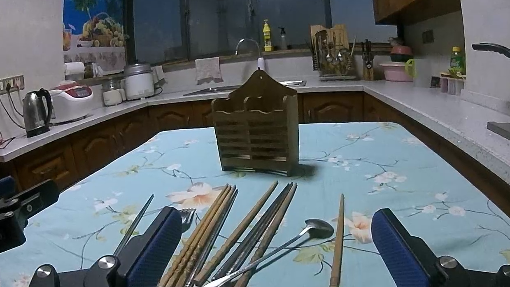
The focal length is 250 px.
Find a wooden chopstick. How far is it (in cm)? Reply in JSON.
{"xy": [213, 262], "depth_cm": 23.8}
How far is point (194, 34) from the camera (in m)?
2.15
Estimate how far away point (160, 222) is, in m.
0.09
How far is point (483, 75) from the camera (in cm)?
64.1
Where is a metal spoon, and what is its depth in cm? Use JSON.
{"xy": [318, 229], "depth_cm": 28.5}
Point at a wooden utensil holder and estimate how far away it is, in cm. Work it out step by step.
Location: (257, 128)
Edges: (254, 72), (256, 170)
Size in the image = sqrt((256 - 254)^2 + (170 - 72)^2) = 98 px
Real size ≈ 18.8 cm
Distance from the camera = focal length * real size / size in the image = 250 * 18.8 / 98 = 48.0 cm
